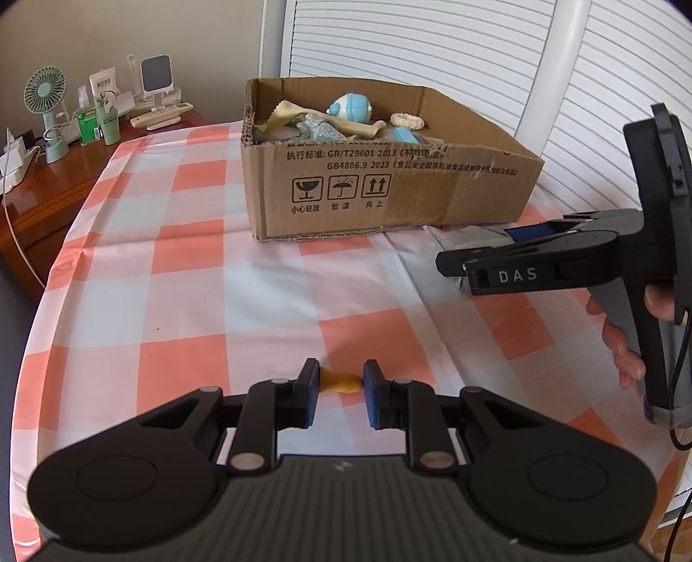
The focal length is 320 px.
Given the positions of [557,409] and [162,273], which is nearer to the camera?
[557,409]

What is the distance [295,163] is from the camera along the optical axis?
7.17 inches

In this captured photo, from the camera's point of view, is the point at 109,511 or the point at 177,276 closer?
the point at 109,511

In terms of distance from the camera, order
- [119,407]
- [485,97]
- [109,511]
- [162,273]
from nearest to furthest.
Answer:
[109,511], [119,407], [162,273], [485,97]

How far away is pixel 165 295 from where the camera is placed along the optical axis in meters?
0.18

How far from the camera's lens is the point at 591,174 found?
333mm

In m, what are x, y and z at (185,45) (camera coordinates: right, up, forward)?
(-0.414, 0.644, 0.592)

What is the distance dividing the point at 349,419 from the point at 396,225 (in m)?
0.15

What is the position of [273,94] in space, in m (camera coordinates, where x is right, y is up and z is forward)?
(-0.085, 0.242, 0.343)

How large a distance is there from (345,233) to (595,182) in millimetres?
385

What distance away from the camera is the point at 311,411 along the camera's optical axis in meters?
0.10

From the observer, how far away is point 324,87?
352mm

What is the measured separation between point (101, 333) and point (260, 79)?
0.33 m

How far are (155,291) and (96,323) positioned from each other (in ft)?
0.15

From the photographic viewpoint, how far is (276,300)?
19.4cm

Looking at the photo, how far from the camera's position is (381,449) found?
0.14m

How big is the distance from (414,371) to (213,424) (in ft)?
0.40

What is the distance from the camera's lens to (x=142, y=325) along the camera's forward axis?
168mm

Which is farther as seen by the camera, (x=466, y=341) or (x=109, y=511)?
(x=466, y=341)

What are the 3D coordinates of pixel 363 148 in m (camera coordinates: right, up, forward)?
(0.013, 0.087, 0.186)

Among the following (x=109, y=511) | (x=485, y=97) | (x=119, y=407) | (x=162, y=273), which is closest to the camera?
(x=109, y=511)

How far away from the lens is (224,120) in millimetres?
846

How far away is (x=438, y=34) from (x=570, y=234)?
518 mm
